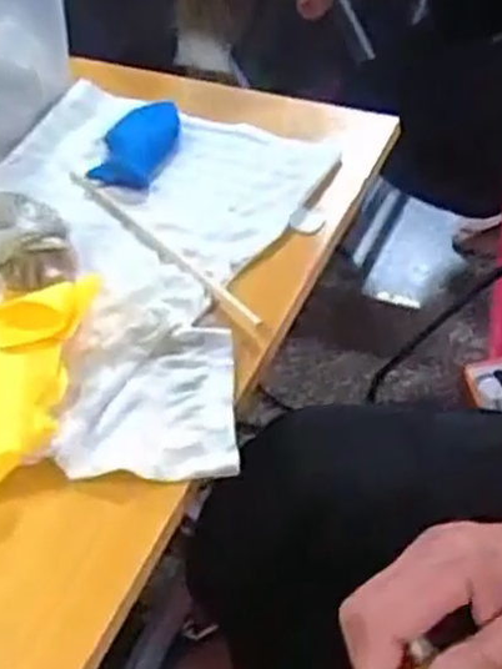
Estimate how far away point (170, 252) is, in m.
0.595
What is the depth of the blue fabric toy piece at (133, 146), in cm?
66.4
